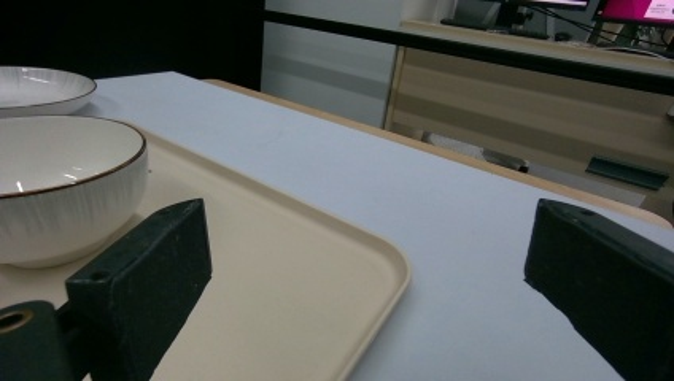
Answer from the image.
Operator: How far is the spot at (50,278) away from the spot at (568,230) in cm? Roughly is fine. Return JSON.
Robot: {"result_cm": 25}
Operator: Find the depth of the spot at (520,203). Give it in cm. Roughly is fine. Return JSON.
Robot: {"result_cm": 34}
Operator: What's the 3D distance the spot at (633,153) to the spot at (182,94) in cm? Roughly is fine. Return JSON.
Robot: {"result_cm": 132}
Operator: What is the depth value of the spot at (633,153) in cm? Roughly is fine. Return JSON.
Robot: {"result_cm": 110}
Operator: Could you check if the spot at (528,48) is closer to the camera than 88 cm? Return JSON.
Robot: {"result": false}
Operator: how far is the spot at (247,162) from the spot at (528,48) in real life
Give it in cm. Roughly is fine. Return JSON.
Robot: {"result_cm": 113}
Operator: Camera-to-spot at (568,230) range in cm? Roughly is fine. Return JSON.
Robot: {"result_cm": 8}
